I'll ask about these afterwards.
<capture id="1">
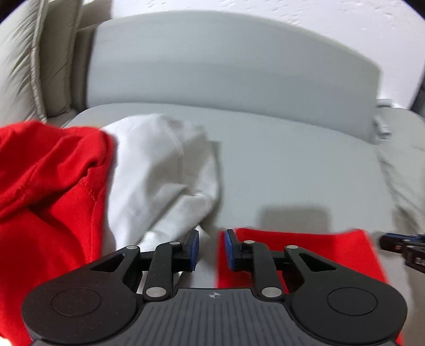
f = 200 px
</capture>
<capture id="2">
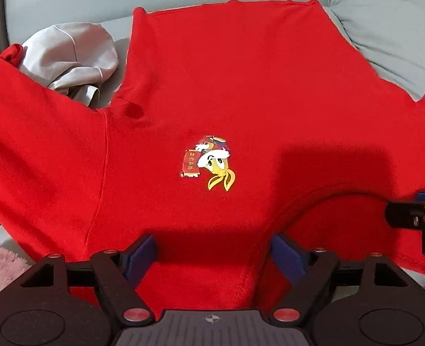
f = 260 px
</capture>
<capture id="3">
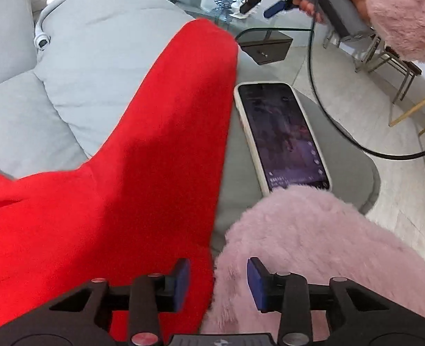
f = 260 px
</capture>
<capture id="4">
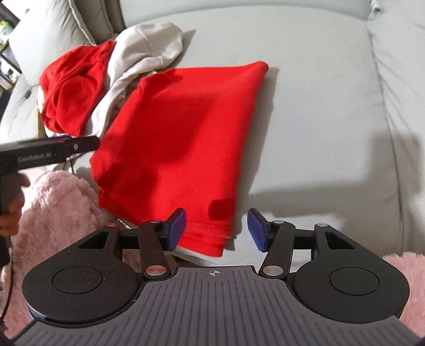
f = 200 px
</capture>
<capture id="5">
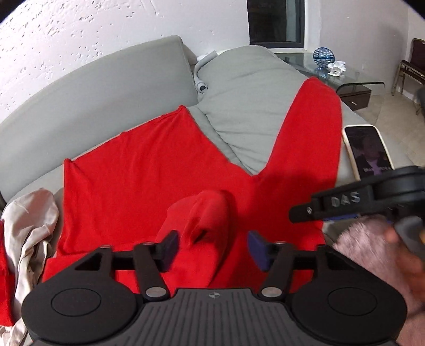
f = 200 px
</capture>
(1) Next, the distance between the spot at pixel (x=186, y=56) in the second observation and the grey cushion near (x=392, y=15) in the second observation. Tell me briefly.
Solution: Straight line: 0.417 m.
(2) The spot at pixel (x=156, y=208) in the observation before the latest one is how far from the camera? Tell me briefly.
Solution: About 0.217 m.
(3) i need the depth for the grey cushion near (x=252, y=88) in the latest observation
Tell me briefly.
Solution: About 0.445 m from the camera.
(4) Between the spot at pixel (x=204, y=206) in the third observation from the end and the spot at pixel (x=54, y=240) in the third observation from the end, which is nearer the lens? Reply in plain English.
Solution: Going with the spot at pixel (x=54, y=240) in the third observation from the end.
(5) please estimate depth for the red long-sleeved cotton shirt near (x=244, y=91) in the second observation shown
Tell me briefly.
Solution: It's about 0.279 m away.
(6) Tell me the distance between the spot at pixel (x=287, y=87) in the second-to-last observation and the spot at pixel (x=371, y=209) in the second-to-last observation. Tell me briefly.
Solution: They're about 0.218 m apart.
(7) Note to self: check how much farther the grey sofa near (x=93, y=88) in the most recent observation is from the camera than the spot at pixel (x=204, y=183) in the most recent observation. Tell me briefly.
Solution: Around 0.151 m, I think.
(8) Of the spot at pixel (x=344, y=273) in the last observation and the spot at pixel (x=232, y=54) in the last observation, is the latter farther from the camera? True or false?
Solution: true
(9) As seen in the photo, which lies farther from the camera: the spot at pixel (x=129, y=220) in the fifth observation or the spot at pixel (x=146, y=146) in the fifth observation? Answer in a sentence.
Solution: The spot at pixel (x=146, y=146) in the fifth observation is deeper.
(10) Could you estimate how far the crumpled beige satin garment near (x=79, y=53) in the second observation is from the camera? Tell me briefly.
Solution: Looks like 0.291 m.
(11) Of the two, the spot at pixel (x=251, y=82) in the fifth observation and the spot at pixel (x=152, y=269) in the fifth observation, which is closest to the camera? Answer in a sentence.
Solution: Pretty sure it's the spot at pixel (x=152, y=269) in the fifth observation.
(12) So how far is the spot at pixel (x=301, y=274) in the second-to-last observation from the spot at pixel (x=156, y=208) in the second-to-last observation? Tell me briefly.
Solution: About 0.189 m.
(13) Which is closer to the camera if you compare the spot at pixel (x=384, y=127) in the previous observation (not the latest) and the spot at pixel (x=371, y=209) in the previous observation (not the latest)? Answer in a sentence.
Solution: The spot at pixel (x=371, y=209) in the previous observation (not the latest) is closer to the camera.
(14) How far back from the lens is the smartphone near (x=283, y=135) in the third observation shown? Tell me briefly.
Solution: Depth: 0.300 m.
